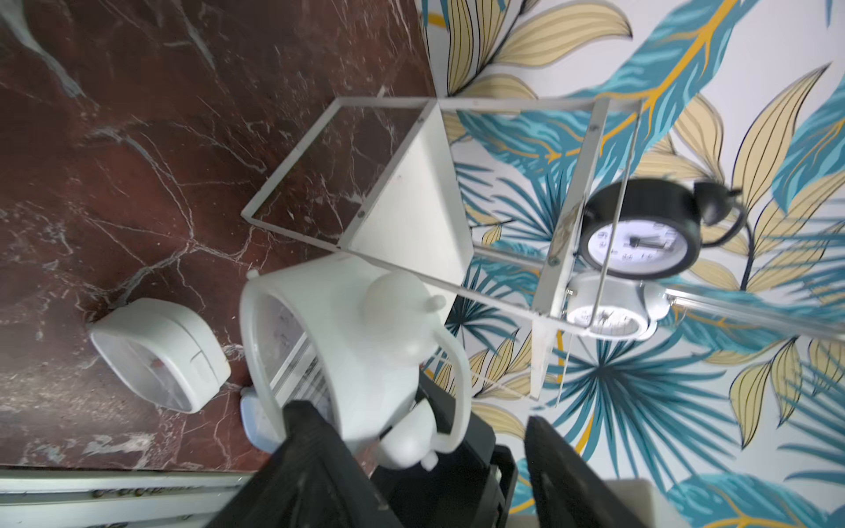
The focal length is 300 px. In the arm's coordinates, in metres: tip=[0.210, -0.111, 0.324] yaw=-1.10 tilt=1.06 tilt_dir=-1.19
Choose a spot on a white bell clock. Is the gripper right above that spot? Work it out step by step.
White bell clock: at (357, 328)
Where the gripper would land: (354, 391)
Offset right in the image ≈ 0.013 m
Offset up in the image ≈ 0.014 m
Image right, in the arm's axes = (cos(yaw), sin(yaw)) = (cos(-1.10), sin(-1.10)) = (0.454, -0.891)
Image up, in the arm's axes = (-sin(yaw), cos(yaw)) = (0.891, 0.454)
Move = offset right × image right + offset up × image up = 0.013 × (0.454, -0.891) + 0.014 × (0.891, 0.454) = (0.018, -0.005) m
New position = tip + move = (0.210, -0.111) + (0.018, -0.005) = (0.228, -0.116) m
Distance to move = √(0.018² + (-0.005)²) = 0.019 m
Lined up (within 0.02 m)? 0.019 < 0.02, so yes
